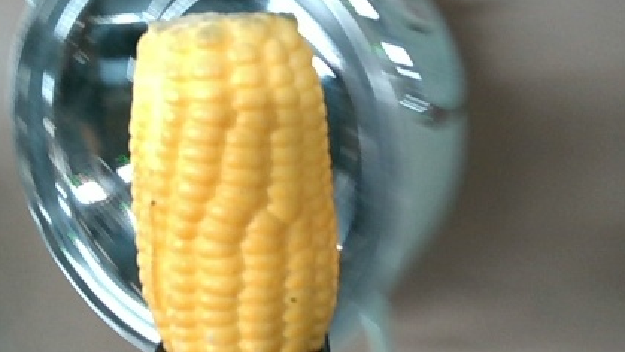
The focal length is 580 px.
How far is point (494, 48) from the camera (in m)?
0.340
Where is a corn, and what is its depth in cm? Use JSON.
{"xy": [233, 205], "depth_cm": 11.3}
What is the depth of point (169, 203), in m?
0.114
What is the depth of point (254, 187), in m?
0.113
